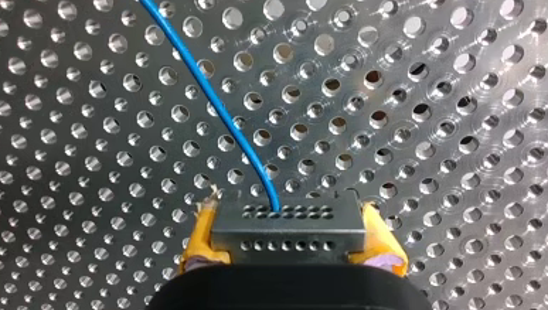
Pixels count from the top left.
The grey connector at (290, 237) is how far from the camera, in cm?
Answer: 11.3
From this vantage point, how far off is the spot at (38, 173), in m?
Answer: 0.257
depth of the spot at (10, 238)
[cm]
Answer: 28.1
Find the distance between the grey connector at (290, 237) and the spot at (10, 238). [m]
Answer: 0.246
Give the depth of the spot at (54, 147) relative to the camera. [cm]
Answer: 24.5
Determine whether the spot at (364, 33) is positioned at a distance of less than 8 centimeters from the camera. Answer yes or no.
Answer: No
